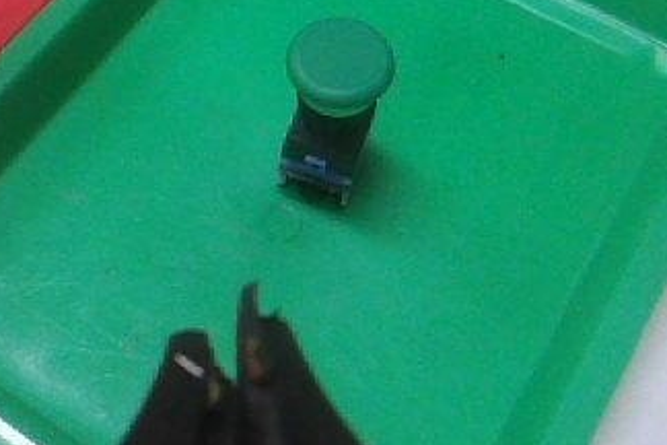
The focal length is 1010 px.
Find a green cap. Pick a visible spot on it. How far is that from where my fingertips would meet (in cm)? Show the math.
Where the fingertips would meet: pixel (240, 406), depth ≈ 11.7 cm
Green cap: pixel (340, 60), depth ≈ 35.2 cm
Ahead = object depth − fingertip depth = 35.2 − 11.7 = 23.5 cm
Right of the fingertips ≈ 4.1 cm
Down from the fingertips ≈ -5.5 cm
Total distance = √(ahead² + right² + down²) = √(23.5² + 4.1² + (-5.5)²) = 24.5 cm
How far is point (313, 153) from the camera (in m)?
0.380
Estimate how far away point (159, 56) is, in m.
0.444
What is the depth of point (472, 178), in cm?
41.2
